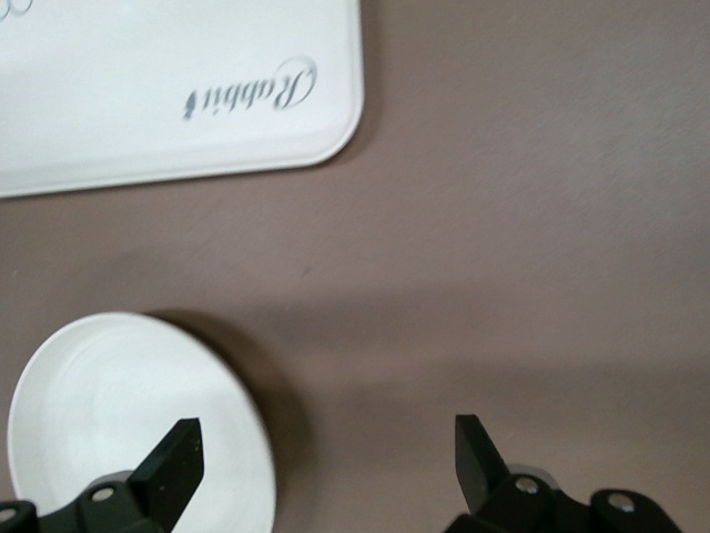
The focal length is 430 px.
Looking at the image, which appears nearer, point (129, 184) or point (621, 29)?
point (621, 29)

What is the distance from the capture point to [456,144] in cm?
22.5

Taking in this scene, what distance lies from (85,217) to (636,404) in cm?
34.6

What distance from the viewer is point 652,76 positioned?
200 millimetres

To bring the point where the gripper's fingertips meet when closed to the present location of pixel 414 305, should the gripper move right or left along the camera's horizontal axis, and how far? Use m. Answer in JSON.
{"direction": "right", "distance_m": 0.042}

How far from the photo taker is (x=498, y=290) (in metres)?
0.225

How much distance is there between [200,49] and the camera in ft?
0.824

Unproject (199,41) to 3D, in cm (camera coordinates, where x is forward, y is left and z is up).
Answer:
(25.1, 9.4, 13.4)

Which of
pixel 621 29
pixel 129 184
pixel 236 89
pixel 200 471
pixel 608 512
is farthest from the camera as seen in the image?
pixel 129 184

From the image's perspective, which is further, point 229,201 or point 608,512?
point 229,201

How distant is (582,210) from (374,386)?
14.5cm

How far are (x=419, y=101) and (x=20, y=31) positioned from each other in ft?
0.890

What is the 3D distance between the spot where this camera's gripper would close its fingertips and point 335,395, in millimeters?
89

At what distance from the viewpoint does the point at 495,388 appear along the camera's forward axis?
0.229 metres

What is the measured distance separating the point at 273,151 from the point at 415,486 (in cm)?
20.8

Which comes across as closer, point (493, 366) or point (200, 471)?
point (200, 471)

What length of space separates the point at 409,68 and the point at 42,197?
26.1cm

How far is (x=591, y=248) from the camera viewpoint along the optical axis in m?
0.212

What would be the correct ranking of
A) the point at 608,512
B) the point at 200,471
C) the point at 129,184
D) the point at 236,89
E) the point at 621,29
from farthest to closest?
1. the point at 129,184
2. the point at 236,89
3. the point at 621,29
4. the point at 200,471
5. the point at 608,512

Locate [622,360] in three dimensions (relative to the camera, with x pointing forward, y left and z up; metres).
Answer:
(0.213, -0.132, -0.046)

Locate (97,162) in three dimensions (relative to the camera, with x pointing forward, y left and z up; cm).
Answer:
(27.6, 16.9, 6.8)

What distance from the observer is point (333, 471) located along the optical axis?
0.839 feet

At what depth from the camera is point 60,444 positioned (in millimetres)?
301

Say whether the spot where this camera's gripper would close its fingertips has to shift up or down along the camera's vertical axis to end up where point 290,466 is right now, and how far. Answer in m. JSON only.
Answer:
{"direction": "down", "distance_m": 0.062}

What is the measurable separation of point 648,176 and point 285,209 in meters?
0.187

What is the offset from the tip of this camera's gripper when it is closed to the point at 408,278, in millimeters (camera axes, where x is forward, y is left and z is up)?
(72, -39, 54)

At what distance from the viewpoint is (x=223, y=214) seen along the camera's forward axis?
260mm
